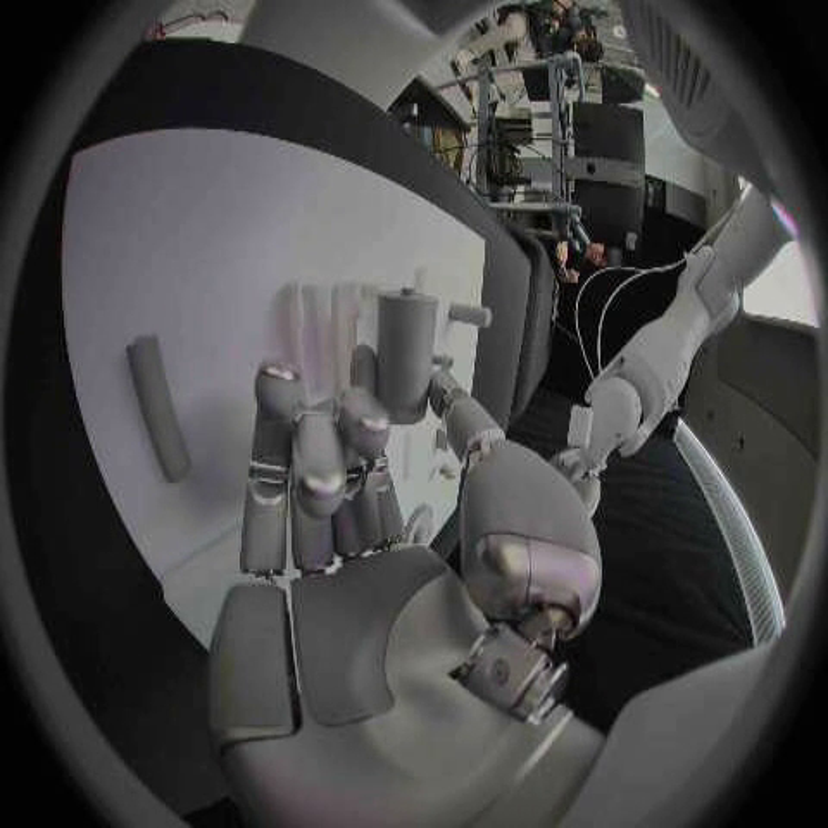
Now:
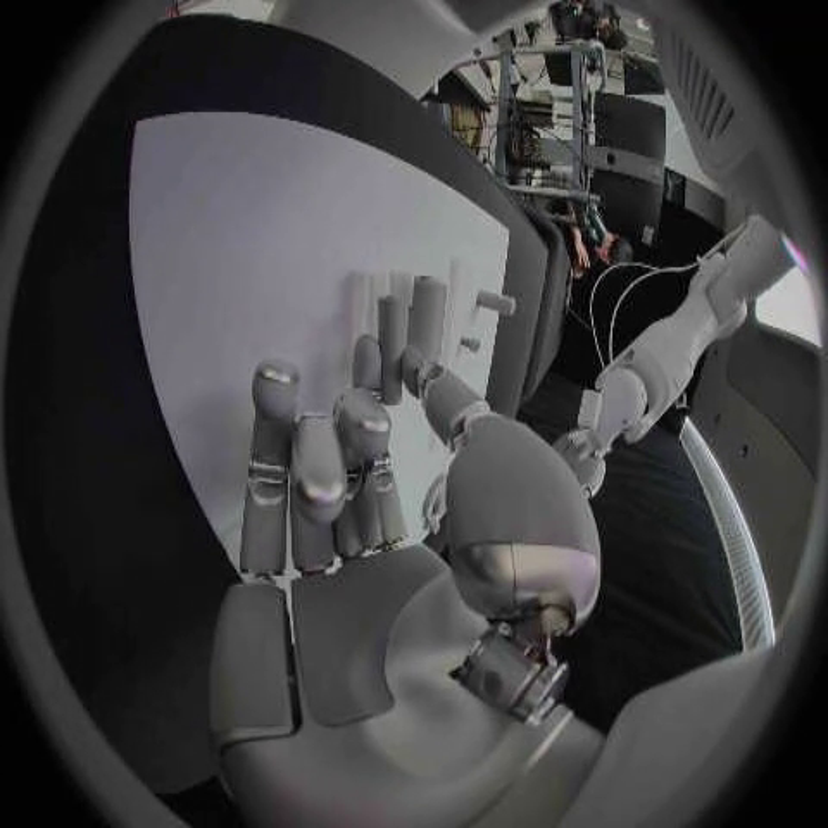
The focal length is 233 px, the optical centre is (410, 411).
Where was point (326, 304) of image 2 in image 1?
[260, 323]
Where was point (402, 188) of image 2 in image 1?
[352, 191]
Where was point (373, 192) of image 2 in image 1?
[315, 195]
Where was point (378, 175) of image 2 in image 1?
[322, 177]
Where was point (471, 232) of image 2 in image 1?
[440, 239]
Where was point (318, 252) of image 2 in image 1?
[248, 265]
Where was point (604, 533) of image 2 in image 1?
[604, 543]
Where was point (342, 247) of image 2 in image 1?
[277, 258]
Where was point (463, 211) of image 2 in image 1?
[429, 217]
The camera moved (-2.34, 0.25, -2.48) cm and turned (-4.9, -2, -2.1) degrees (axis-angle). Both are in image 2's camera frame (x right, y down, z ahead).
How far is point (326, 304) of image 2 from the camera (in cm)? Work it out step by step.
Same point in image 1: (260, 323)
Lens distortion: too large to triangulate
Depth ≈ 12.7 cm
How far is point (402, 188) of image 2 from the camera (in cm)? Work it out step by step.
Same point in image 1: (352, 191)
Lens distortion: too large to triangulate
Depth ≈ 13.8 cm
